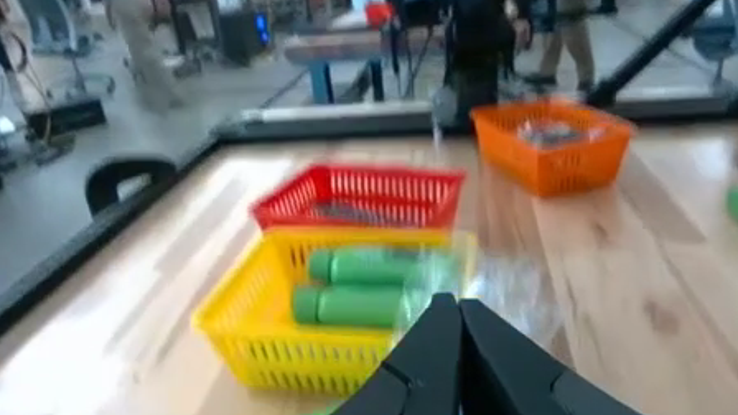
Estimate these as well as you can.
Prompt: Pixel column 485, row 83 — depth (inches)? Digits only.
Response: 28.5

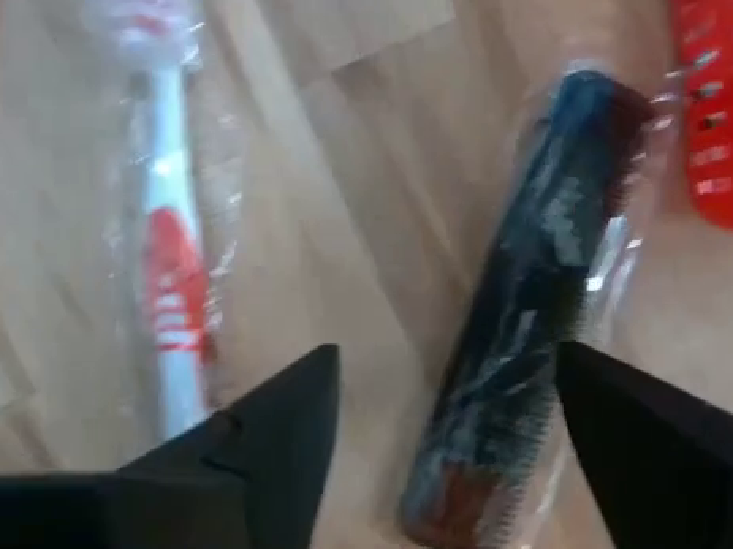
Prompt: Pixel column 284, row 393 — depth (inches)? Digits only.
Response: 3.2

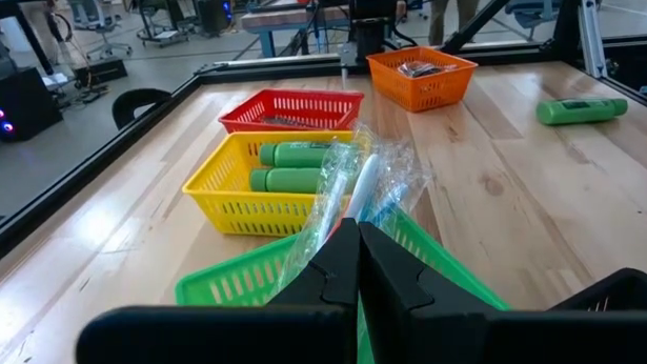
Prompt: Pixel column 471, row 247 — depth (inches)? Digits only.
Response: 12.4

